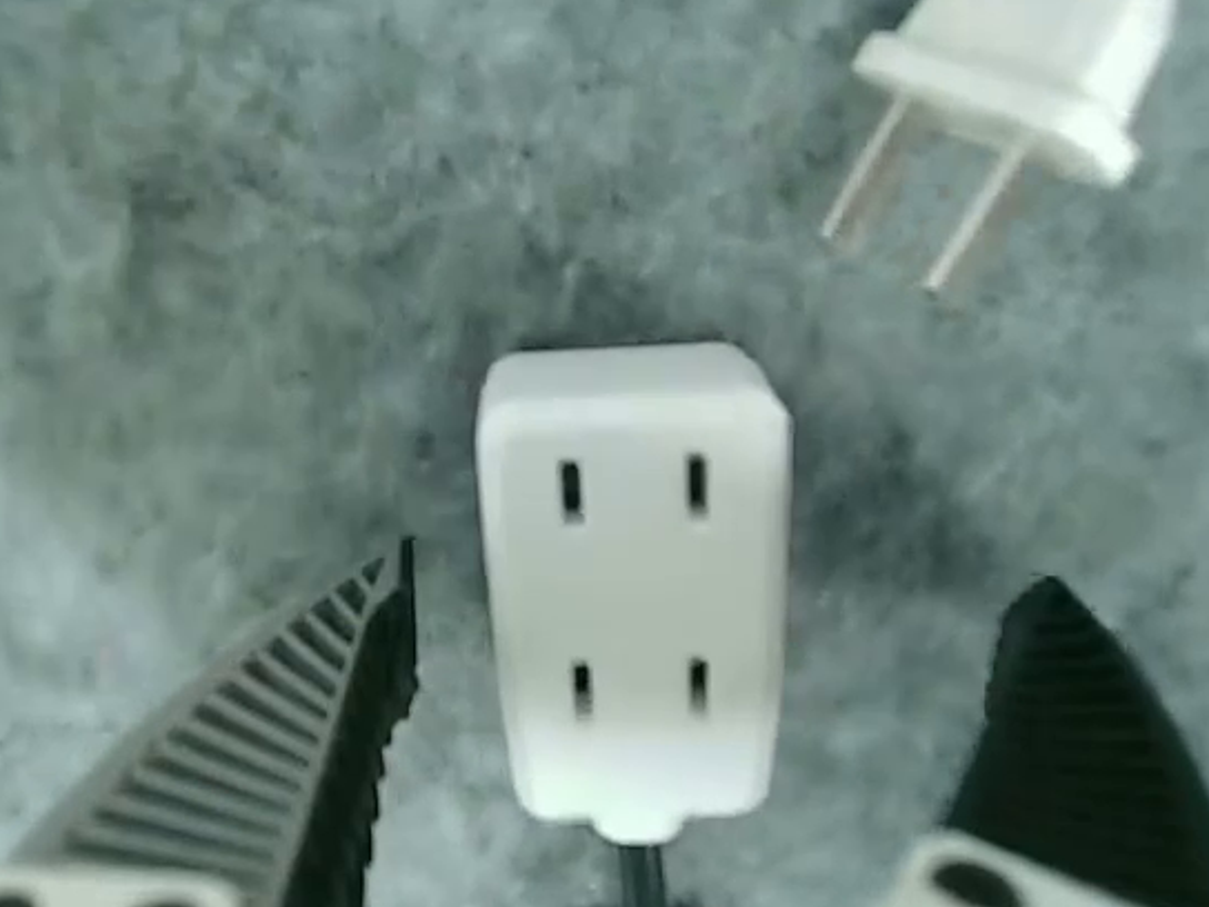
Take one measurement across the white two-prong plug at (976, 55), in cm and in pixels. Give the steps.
True span ≈ 2.8 cm
Edge pixels: (877, 31), (1141, 95)
Span in the image = sqrt((1141 - 877)^2 + (95 - 31)^2) = 272 px
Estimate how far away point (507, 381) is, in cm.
10.6
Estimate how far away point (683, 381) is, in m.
0.10
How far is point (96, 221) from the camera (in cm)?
11.9
